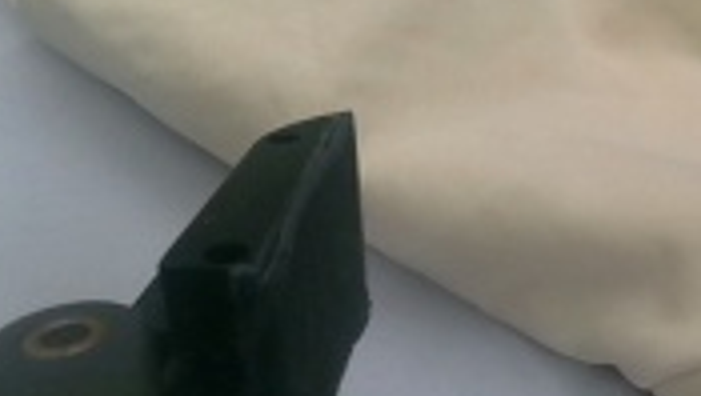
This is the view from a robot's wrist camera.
(1) From where the camera sits, does the surface at <198, 102> lie nearer than the surface at <298, 218>?
Solution: no
(2) Compute the norm of the vector from the surface at <298, 218> to the surface at <198, 102>. In millimeters, please.
Solution: 133 mm
(3) From where this photo was taken, how far away is the surface at <86, 194>? In millimeters, please.
Solution: 233 mm
(4) i need the depth for the surface at <526, 82>
In millimeters, please.
Solution: 214 mm
(5) what's the real distance the surface at <526, 82> to the surface at <238, 358>
In millimeters, please.
Solution: 149 mm
(6) Determine the distance from the surface at <86, 194> to the surface at <282, 94>. In millimeters, please.
Solution: 60 mm
(7) the surface at <2, 218> vs the surface at <238, 358>, which is further away
Solution: the surface at <2, 218>
(8) distance from camera to the surface at <282, 94>? In millimeters, please.
Solution: 208 mm
